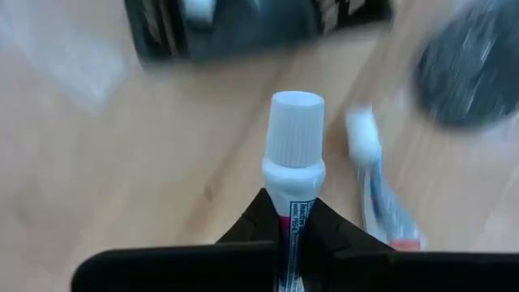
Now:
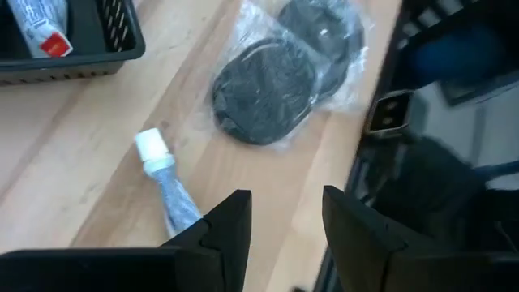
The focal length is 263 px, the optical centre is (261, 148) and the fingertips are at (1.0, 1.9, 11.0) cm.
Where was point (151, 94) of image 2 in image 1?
[353, 64]
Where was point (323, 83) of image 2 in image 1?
out of view
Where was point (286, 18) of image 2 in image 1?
out of view
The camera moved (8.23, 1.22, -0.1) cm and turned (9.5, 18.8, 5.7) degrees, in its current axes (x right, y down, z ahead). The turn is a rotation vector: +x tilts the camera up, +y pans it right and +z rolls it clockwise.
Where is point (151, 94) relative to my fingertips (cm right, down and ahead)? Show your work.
Match in image 1: (353, 64)
Lens distortion: small
With the camera's turn undone = (353, 64) rotated by (-9.5, -18.8, -5.7) degrees = (256, 110)
Parallax in x = 256 − 151 = 105 px
Pixels from centre = 256 − 261 = -5 px
Depth = (focal length × move right − pixels from centre × move ahead) ÷ parallax = (263 × 8.23 − (-5) × (-0.1)) ÷ 105 = (2164.49 − 0.5) ÷ 105 = 2163.99 ÷ 105 = 20.6 cm
Right of the camera = (x − centre x) × depth ÷ focal length = (151 − 261) × 20.6 ÷ 263 = -8.6 cm
Down from the camera = (y − centre y) × depth ÷ focal length = (94 − 148) × 20.6 ÷ 263 = -4.2 cm
From the fingertips = (right, down, depth) − fingertips = (-8.6, -4.2, 20.6) − (1.0, 1.9, 11.0) = (-9.6, -6.1, 9.6) cm
Between the fingers? no
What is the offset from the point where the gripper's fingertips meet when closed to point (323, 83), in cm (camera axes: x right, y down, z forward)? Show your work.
Match in image 1: out of view, so can't triangulate
Estimated depth ≈ 25.7 cm
Right of the camera = (x − centre x) × depth ÷ focal length = (323 − 261) × 25.7 ÷ 263 = 6.1 cm
Down from the camera = (y − centre y) × depth ÷ focal length = (83 − 148) × 25.7 ÷ 263 = -6.4 cm
From the fingertips = (right, down, depth) − fingertips = (6.1, -6.4, 25.7) − (1.0, 1.9, 11.0) = (5.1, -8.3, 14.7) cm
Between the fingers? no
